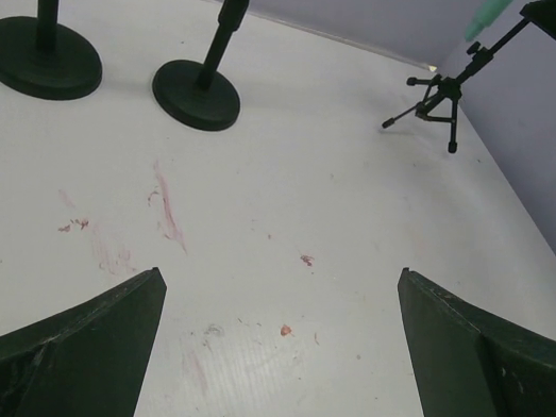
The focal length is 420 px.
what depth is pixel (280,386) at
Measure in centimetres. Round it. Say it as you would aloud.
Thirty-seven centimetres
what depth is pixel (21,303) at
Measure in centimetres. Round it. Say it as you would aloud.
Thirty-two centimetres
what depth is pixel (60,337) at
Measure in centimetres. Round it. Say it as you would aloud.
Nine centimetres
what depth is pixel (459,342) at
Measure in centimetres. Round it. Say it as you would aloud.
Nine centimetres
what depth is pixel (233,118) at
Measure in centimetres. Round it. Say it as you would aloud.
Fifty-three centimetres
what depth is pixel (118,103) at
Measure in centimetres. Round it. Say it as you would aloud.
Forty-eight centimetres
What's the camera depth reading for pixel (141,138)? Measure in centimetres. Round it. Say it as you would aloud.
Forty-six centimetres
